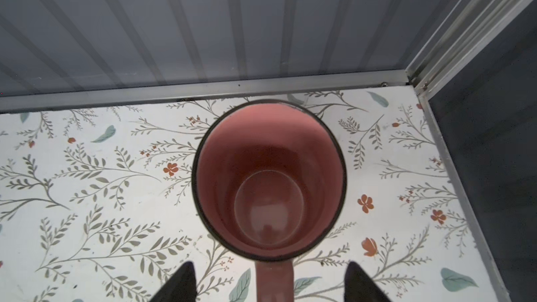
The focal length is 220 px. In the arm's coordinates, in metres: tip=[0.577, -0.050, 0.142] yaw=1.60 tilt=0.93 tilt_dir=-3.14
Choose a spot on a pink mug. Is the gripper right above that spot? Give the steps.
Pink mug: at (256, 132)
Going straight down, the gripper lands at: (272, 274)
Gap right in the picture ≈ -0.012 m
Gap up in the picture ≈ 0.082 m
Picture right, in the arm's axes = (cos(yaw), sin(yaw)) = (cos(1.60), sin(1.60)) = (-0.029, 1.000)
Picture up, in the arm's axes = (-sin(yaw), cos(yaw)) = (-1.000, -0.029)
Move = gap right · picture right + gap up · picture up = -0.012 · (-0.029, 1.000) + 0.082 · (-1.000, -0.029) = (-0.082, -0.014) m
Target = tip + move = (0.577, -0.050) + (-0.082, -0.014) = (0.495, -0.064) m
Distance to move = √((-0.082)² + (-0.014)²) = 0.083 m
Lined up (within 0.02 m)? 0.083 ≥ 0.02, so no
